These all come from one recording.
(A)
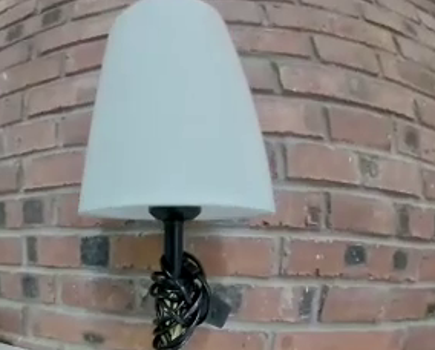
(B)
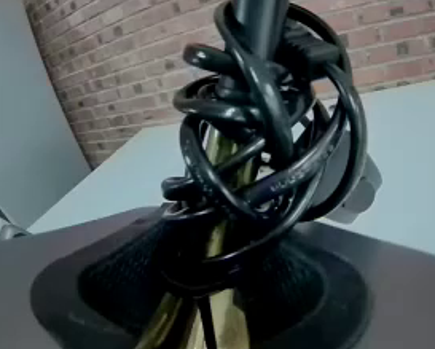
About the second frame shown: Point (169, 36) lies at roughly 69.7 centimetres from the camera.
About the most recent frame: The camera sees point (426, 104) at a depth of 50.1 centimetres.
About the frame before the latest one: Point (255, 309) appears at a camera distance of 27.5 centimetres.
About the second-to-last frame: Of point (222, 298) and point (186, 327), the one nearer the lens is point (186, 327).
